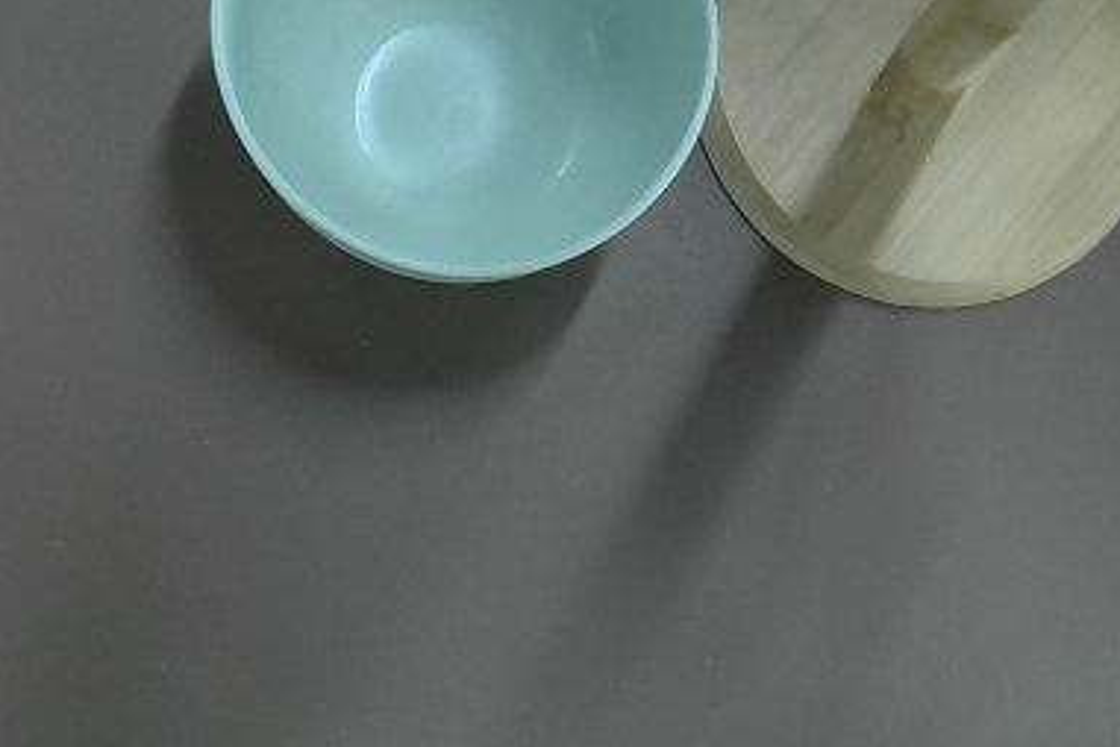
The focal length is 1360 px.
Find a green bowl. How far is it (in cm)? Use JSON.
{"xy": [465, 45], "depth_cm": 40.3}
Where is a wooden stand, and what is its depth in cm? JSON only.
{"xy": [948, 63], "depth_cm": 39.3}
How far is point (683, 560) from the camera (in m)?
0.405
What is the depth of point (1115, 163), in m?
0.414
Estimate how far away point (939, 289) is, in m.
0.410
